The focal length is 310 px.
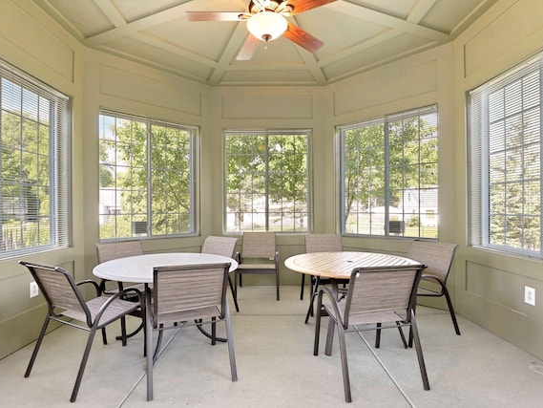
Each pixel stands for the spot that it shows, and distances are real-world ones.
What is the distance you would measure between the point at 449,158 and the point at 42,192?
14.1ft

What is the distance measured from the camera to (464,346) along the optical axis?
263 centimetres

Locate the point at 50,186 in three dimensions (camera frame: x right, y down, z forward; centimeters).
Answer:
(-224, -17, 302)

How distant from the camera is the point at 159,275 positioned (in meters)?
1.81

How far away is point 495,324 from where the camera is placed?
2.89 metres

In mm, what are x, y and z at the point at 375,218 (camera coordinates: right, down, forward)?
(1407, 195, 4223)

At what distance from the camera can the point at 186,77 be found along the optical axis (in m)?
4.22

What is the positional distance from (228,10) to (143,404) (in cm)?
327

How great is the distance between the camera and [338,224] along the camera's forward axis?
448 cm

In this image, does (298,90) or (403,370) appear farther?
(298,90)

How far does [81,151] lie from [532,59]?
4337 millimetres

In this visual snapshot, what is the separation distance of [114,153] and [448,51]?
13.3ft

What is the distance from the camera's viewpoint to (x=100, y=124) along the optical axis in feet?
11.7

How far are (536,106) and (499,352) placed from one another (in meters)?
2.03

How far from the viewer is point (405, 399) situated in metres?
1.88

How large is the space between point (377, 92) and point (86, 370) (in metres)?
4.27

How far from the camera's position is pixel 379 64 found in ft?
13.1

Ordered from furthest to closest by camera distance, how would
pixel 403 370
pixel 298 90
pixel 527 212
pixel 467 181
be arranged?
pixel 298 90, pixel 467 181, pixel 527 212, pixel 403 370

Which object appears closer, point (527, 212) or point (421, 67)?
point (527, 212)

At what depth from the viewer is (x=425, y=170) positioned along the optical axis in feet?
12.5

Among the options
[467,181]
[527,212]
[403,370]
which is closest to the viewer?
[403,370]

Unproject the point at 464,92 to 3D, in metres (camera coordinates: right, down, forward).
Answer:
(2.03, -1.18, 3.33)

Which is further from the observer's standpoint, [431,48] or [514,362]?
[431,48]
